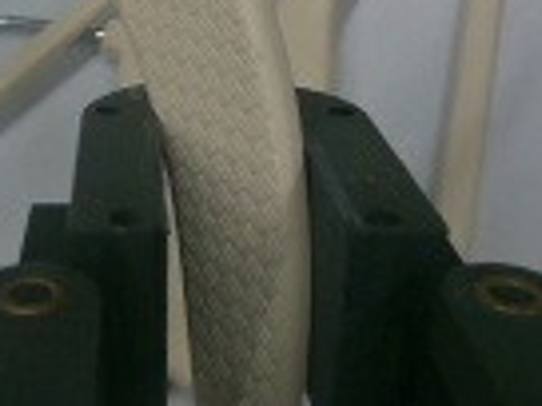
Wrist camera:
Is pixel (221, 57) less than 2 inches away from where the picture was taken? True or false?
False.

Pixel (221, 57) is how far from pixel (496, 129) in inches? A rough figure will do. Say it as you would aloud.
Four inches.

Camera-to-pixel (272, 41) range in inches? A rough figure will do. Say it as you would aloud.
Three inches.

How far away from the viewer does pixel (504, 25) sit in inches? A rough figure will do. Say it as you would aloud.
Seven inches.

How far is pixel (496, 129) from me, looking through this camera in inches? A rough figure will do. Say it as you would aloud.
Six inches.

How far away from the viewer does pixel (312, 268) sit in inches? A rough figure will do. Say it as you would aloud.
Three inches.

